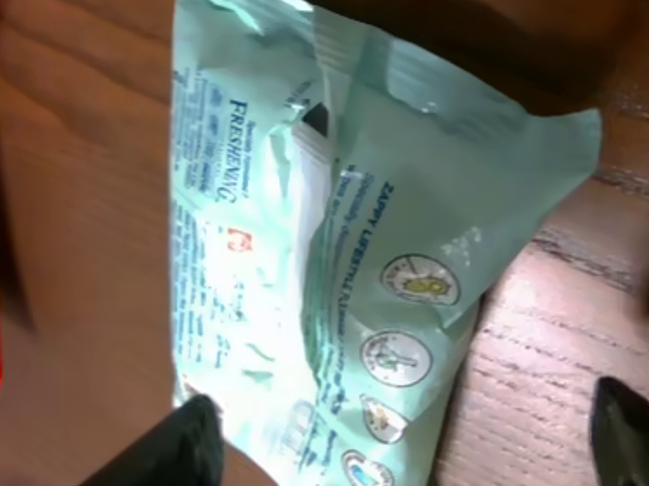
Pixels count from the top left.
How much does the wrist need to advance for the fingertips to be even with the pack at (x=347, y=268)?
8 mm.
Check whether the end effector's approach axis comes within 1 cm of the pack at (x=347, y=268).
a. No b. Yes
a
